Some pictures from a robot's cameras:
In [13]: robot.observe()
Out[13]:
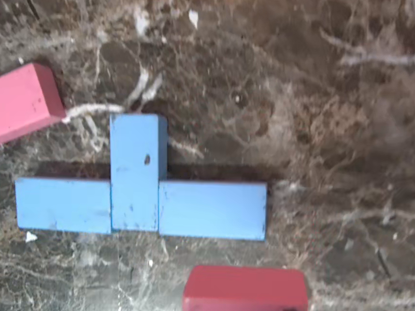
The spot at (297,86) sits 7.1 inches from the camera.
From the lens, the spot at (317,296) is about 6.9 inches away.
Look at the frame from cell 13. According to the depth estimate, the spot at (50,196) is 7.8 inches from the camera.
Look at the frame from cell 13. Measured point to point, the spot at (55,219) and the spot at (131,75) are 3.6 inches apart.
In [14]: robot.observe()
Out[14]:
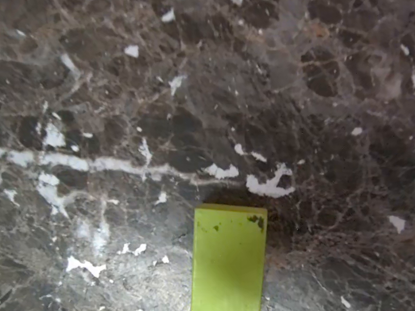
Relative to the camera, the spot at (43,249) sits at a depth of 6.3 inches.
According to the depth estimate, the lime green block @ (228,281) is 5.0 inches from the camera.
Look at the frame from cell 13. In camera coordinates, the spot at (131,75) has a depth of 8.0 inches.
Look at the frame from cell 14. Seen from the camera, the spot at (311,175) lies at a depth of 5.4 inches.
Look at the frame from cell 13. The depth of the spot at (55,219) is 7.8 inches.
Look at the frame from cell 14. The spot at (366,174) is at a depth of 5.2 inches.
